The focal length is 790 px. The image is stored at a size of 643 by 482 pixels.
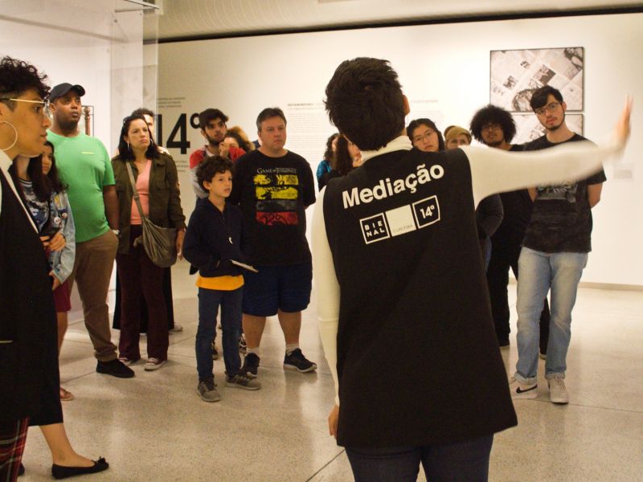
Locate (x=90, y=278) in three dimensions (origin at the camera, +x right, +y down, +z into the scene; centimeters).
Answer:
(-140, 23, 473)

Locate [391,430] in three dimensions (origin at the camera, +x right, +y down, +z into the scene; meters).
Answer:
(0.14, 0.39, 1.63)

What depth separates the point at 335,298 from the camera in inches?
69.4

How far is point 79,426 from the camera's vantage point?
157 inches

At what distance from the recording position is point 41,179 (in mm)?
3844

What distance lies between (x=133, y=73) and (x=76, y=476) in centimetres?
435

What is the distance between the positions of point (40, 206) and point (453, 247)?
9.30 feet

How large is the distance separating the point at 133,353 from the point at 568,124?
5493 millimetres

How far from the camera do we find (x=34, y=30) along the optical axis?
6.26 metres

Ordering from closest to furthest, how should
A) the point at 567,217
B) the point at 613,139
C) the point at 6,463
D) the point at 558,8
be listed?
the point at 613,139 → the point at 6,463 → the point at 567,217 → the point at 558,8

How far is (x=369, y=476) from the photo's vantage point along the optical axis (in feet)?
5.52

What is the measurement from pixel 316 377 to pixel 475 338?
3402 millimetres

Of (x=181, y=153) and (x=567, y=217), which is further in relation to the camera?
(x=181, y=153)

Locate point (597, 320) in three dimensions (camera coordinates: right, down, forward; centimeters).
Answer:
(239, 68, 688)

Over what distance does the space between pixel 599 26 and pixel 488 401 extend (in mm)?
7663

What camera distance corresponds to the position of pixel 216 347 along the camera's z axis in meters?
5.71

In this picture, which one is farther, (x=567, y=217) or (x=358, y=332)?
(x=567, y=217)

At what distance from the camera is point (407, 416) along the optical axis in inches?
64.0

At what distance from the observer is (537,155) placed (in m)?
1.71

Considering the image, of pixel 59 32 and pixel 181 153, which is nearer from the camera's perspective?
pixel 59 32

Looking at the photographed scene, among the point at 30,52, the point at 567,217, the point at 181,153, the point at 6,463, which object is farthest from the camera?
the point at 181,153

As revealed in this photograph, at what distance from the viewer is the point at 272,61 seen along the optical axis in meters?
10.0

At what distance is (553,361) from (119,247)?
9.12 ft
